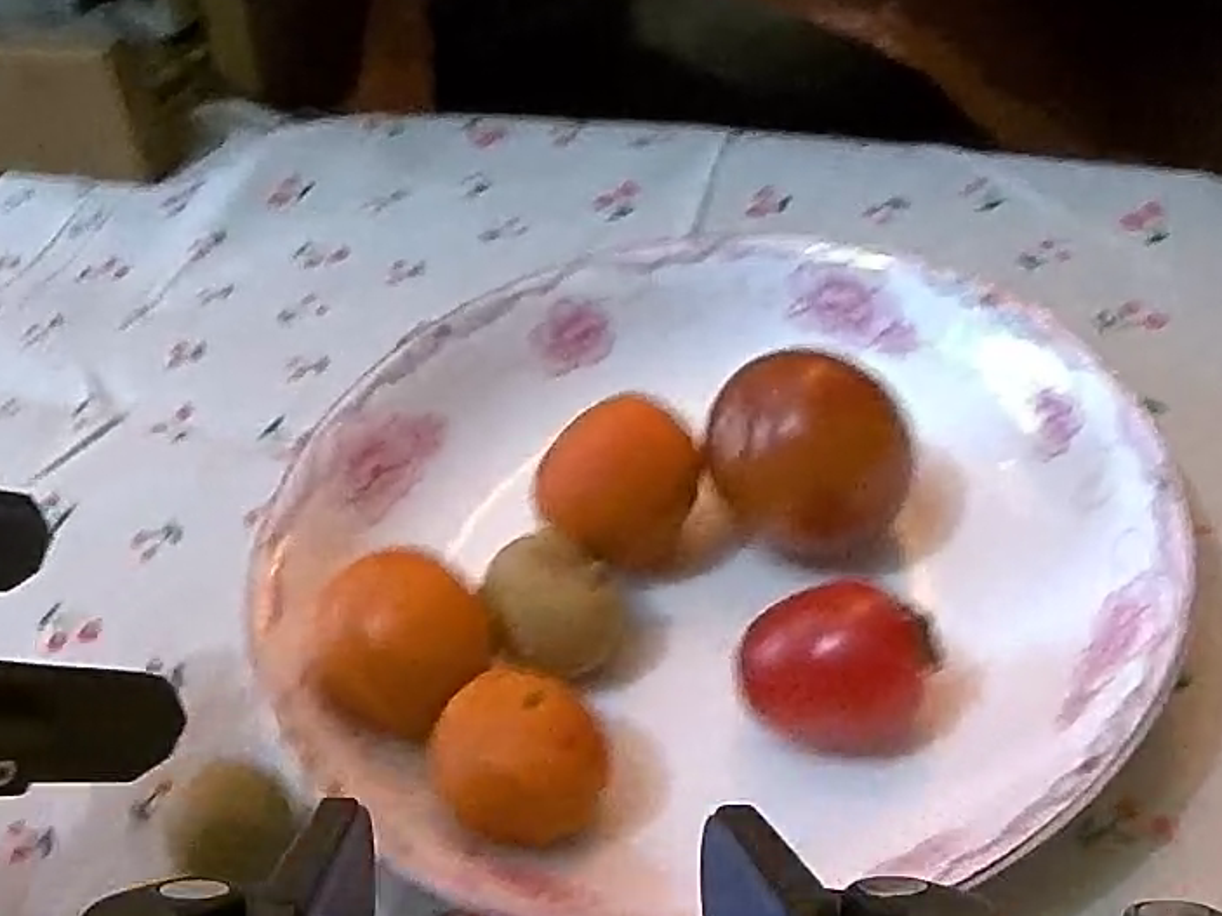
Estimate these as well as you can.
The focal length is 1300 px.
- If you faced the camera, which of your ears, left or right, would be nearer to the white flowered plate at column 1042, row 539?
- Left.
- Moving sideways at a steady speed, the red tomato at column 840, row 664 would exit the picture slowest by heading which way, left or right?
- Left.
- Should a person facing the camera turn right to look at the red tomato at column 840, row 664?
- No.
